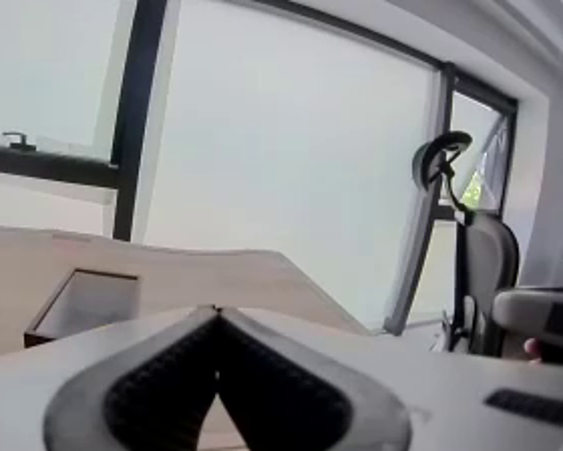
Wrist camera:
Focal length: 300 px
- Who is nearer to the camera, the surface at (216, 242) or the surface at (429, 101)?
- The surface at (216, 242) is the nearer one.
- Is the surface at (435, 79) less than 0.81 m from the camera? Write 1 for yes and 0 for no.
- 0
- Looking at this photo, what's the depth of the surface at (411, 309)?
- Approximately 2.02 m.
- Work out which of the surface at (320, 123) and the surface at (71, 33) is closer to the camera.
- Going with the surface at (71, 33).
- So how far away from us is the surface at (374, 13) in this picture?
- Roughly 1.18 m.
